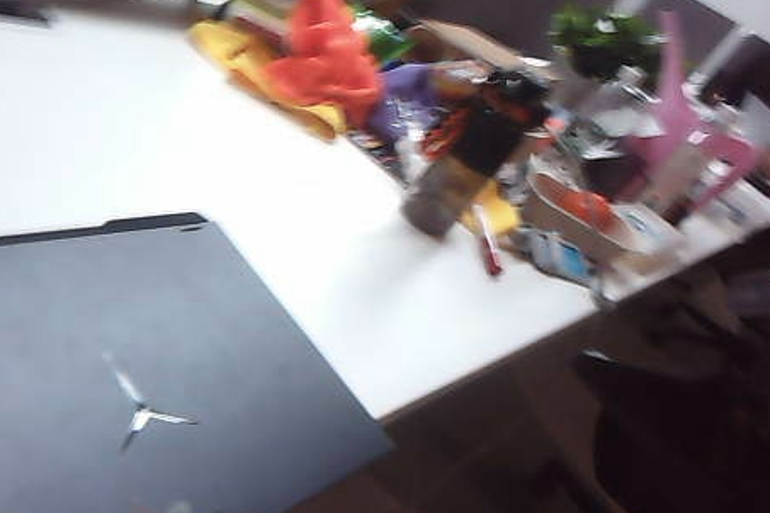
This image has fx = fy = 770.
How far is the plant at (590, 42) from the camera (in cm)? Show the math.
True size ≈ 19.6 cm
Endpoints: (551, 37), (659, 52)
Size in pixels = √((659 − 551)² + (52 − 37)²) = 109 px
Distance = focal length × true size ÷ size in pixels = 770 × 19.6 ÷ 109 = 138.5 cm
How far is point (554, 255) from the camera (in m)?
1.039
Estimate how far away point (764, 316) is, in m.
0.452
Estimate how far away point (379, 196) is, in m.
0.954
